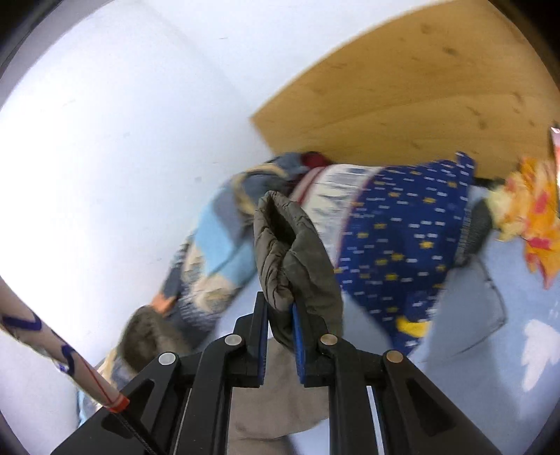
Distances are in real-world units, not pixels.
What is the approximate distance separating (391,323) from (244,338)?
30.3cm

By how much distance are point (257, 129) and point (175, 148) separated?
425 millimetres

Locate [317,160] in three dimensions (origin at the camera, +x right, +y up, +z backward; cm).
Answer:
(13.9, 27.4, -68.4)

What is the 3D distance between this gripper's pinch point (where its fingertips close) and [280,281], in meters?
0.019

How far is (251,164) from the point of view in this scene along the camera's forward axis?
1.055 meters

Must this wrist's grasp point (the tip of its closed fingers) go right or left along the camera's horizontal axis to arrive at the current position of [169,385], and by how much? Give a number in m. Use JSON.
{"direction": "left", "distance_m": 0.036}

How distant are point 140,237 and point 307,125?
905mm

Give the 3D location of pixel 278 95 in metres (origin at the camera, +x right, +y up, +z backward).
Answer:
(0.008, 0.550, -0.680)

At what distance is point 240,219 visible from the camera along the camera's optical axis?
59.8 cm

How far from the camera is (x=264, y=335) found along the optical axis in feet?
0.286

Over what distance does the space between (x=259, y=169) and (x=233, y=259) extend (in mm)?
284

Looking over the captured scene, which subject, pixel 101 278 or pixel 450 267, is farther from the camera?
pixel 101 278

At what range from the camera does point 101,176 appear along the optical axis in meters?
0.744

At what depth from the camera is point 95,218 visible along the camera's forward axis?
0.775 m

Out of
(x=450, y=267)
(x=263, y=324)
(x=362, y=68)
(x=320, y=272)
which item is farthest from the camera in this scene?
(x=362, y=68)

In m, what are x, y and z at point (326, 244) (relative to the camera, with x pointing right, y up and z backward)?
(0.117, -0.009, -0.493)

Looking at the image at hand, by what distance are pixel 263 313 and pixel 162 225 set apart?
1.009m

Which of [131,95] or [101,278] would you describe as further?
[101,278]

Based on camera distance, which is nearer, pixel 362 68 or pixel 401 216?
pixel 401 216

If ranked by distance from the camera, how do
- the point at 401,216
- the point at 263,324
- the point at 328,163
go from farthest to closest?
the point at 328,163
the point at 401,216
the point at 263,324

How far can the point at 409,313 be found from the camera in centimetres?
27.4

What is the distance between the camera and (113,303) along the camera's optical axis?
893 millimetres

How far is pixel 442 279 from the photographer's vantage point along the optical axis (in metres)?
0.256

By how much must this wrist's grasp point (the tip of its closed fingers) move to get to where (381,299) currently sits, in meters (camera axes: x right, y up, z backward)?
(0.174, -0.062, -0.190)

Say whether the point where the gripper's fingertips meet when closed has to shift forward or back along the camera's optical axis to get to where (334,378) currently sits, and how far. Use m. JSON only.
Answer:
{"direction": "back", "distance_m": 0.069}

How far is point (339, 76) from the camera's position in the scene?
1.410 feet

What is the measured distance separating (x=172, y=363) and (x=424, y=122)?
1.838 ft
